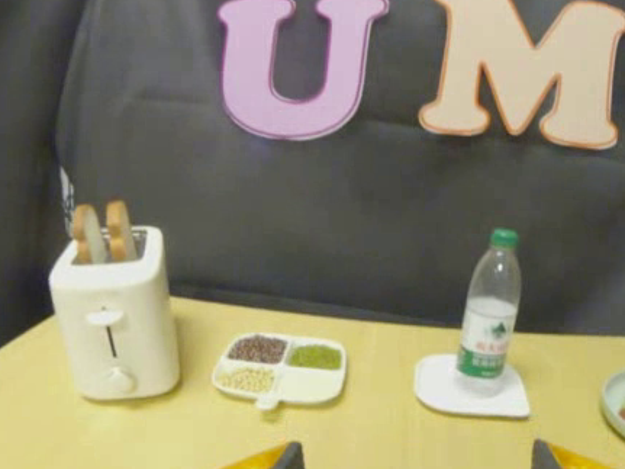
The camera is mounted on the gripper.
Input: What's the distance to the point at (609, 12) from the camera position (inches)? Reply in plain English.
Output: Measured from the camera, the point at (609, 12) is 24.5 in away.
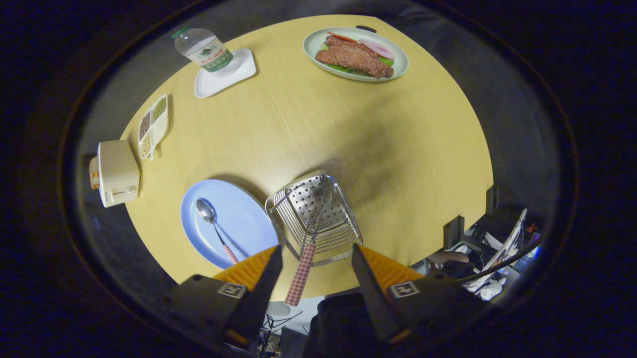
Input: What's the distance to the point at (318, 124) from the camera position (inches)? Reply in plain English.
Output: Measured from the camera, the point at (318, 124) is 9.5 in away.
